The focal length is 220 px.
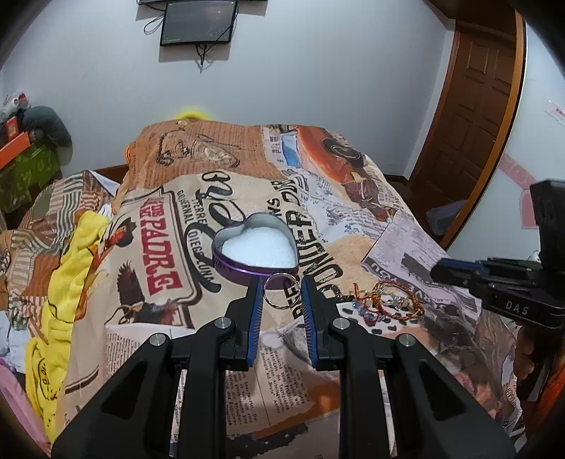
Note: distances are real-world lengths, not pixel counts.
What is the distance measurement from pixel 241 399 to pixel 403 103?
6.991 feet

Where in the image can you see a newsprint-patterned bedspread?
[247,197]

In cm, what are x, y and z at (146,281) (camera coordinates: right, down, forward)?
(-14.2, 5.6, 18.8)

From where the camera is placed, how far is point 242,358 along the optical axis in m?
0.065

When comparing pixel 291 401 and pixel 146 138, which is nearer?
pixel 291 401

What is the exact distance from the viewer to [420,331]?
174 millimetres

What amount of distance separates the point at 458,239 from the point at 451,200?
738mm

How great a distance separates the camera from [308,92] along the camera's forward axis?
48.96 inches

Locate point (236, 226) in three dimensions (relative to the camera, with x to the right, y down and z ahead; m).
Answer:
(-0.057, -0.002, 0.263)

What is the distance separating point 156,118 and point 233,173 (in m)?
1.074

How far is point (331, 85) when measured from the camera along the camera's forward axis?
1.244m

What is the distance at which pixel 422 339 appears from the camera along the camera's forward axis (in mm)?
163

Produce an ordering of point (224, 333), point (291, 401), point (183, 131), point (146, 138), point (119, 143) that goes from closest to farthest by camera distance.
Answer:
point (224, 333) → point (291, 401) → point (146, 138) → point (183, 131) → point (119, 143)

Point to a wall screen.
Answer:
(198, 22)

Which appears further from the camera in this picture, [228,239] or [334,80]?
[334,80]

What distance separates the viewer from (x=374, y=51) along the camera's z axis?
1096 mm

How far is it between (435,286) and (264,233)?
0.861 ft

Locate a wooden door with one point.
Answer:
[473, 117]

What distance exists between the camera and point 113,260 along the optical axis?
8.14 inches

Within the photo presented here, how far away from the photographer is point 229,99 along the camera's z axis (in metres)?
1.130
